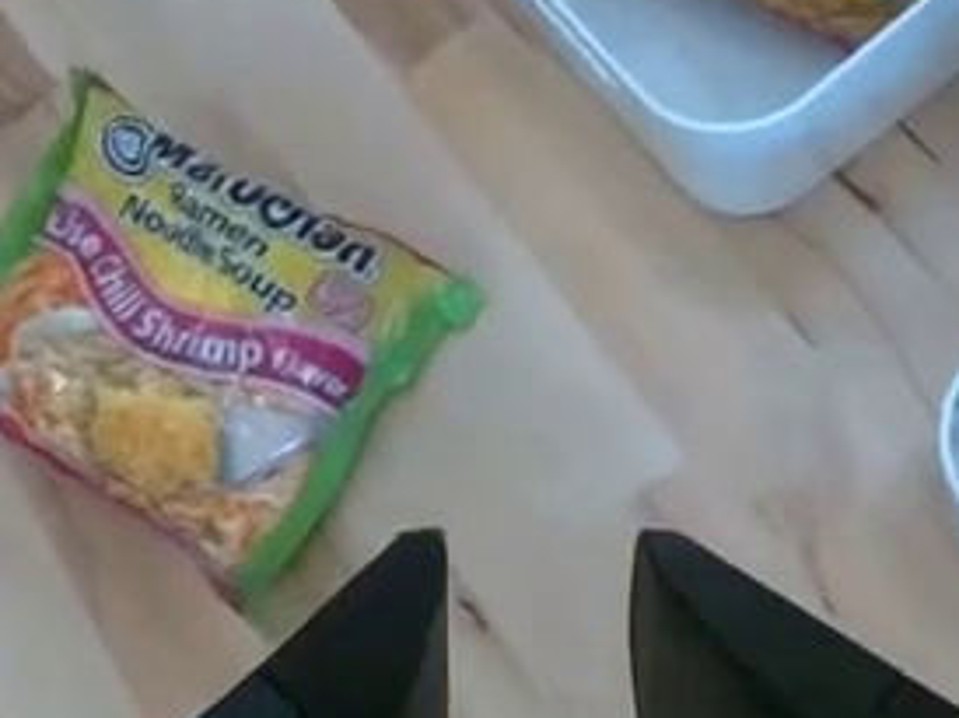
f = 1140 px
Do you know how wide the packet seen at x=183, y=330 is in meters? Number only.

0.097

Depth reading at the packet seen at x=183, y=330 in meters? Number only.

0.317

